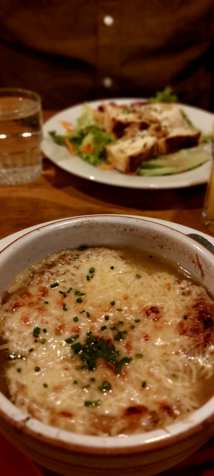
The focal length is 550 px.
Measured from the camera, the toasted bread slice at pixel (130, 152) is 794 millimeters away.
